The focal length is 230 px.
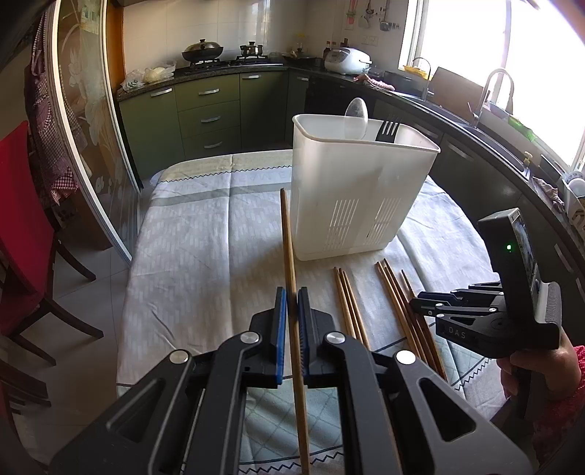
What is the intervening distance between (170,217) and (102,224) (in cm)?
62.5

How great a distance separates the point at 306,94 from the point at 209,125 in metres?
0.736

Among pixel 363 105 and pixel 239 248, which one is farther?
pixel 239 248

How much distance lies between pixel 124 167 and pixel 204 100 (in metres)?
0.714

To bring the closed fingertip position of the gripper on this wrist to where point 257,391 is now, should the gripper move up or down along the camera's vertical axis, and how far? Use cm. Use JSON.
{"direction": "down", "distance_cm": 10.4}

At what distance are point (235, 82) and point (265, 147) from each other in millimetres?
673

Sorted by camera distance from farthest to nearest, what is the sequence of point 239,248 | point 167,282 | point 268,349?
1. point 239,248
2. point 167,282
3. point 268,349

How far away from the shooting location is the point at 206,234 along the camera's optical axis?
0.957 feet

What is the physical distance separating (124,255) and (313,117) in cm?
98.3

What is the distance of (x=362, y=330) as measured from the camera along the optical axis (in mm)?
214

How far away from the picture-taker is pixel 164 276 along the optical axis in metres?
0.243

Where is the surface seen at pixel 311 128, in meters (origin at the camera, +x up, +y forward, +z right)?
(0.107, 0.197, 0.020)

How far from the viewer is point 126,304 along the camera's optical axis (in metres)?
0.210

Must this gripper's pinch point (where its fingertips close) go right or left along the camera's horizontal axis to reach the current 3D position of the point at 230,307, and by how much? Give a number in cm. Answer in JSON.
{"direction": "left", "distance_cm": 6.4}

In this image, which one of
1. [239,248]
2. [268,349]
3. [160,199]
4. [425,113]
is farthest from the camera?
[425,113]

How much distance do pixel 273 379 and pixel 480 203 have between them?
3.164ft

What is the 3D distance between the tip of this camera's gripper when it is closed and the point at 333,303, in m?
0.122

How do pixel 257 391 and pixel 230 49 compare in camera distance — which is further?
pixel 230 49

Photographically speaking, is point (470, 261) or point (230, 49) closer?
point (470, 261)

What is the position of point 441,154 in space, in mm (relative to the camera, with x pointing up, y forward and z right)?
(353, 731, 627)

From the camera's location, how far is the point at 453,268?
0.909ft

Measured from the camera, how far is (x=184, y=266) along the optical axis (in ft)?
0.838

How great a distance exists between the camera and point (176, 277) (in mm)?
244

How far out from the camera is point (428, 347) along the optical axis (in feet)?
0.645

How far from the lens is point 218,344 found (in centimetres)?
19.7

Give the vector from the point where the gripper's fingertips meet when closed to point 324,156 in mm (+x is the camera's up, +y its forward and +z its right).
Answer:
(98, 31, 26)

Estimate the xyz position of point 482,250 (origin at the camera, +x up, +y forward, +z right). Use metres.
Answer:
(-0.021, 0.306, 0.359)
